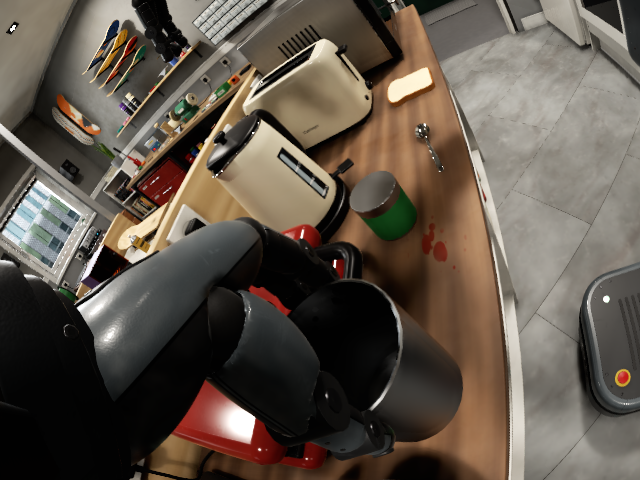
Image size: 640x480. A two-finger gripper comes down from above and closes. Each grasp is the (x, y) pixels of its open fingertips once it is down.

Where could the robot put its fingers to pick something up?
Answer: [[357, 223], [406, 184]]

